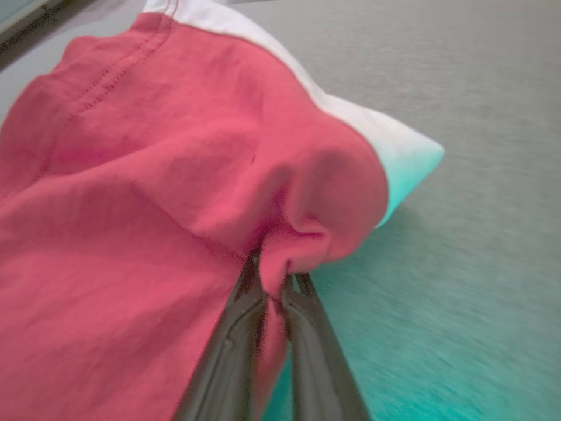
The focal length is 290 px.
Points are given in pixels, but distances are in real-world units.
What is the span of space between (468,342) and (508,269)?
0.098 feet

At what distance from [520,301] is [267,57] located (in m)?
0.121

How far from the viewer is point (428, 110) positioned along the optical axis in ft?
0.485

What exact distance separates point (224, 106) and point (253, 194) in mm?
44

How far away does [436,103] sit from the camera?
0.149 meters

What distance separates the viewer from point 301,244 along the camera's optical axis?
3.48 inches

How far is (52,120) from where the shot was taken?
121mm

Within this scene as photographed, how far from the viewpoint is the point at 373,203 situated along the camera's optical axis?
0.087 m

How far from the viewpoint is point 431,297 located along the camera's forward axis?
0.320ft

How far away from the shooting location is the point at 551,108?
13.5cm

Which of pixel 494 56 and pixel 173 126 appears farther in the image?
pixel 494 56

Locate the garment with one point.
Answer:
[129,193]

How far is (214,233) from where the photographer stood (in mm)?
93

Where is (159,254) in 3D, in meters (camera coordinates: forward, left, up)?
(0.104, 0.045, -0.016)

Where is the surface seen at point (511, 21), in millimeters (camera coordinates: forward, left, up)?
(191, -147, 121)

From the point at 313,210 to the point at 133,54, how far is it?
0.374 feet

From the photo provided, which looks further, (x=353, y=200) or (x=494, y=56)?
(x=494, y=56)

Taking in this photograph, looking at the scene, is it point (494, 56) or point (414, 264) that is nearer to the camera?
point (414, 264)
